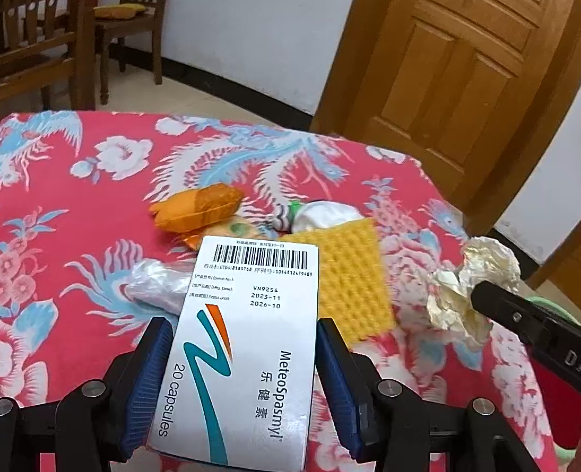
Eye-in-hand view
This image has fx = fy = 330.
If I'm looking through this camera, how far away is the point at (380, 23)?
[A] 88 centimeters [B] 124 centimeters
[B] 124 centimeters
If I'm looking through this camera, how far away is the white medicine box seen at (253, 355)?
[A] 18 centimeters [B] 10 centimeters
[B] 10 centimeters
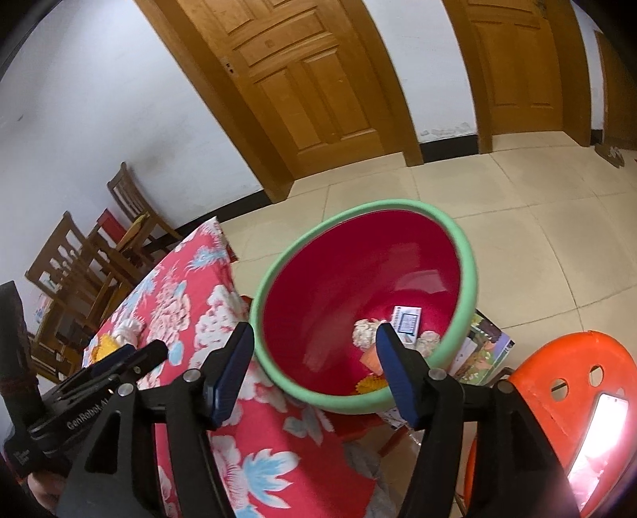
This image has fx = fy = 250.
If I'm looking through this camera, how far away is the bin seen at (464, 255)?
[A] 18 centimeters [B] 35 centimeters [C] 5 centimeters [D] 10 centimeters
[A] 18 centimeters
If I'm looking through this camera, how far away is the point at (166, 216)?
[A] 383 centimeters [B] 183 centimeters [C] 88 centimeters
[B] 183 centimeters
